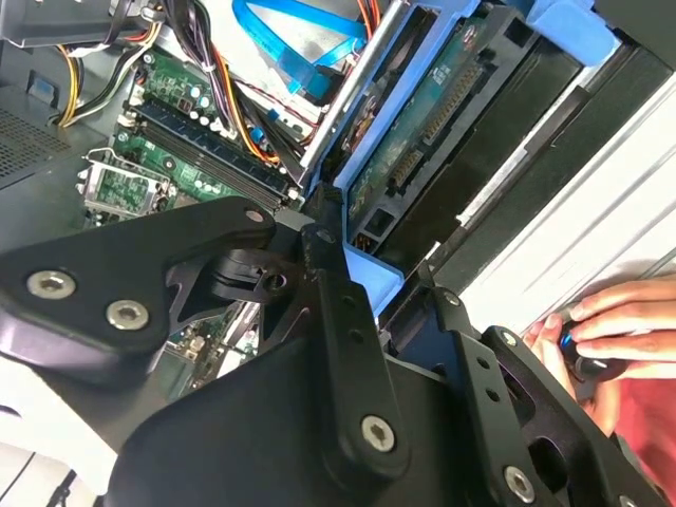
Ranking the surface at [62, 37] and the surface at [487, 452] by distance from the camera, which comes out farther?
surface at [62, 37]
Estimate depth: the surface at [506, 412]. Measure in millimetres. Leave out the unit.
80
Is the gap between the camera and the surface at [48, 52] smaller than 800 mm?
Yes
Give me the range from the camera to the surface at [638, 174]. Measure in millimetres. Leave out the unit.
348
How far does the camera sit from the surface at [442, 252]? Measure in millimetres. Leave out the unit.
209
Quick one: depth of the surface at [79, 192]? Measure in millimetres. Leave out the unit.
360
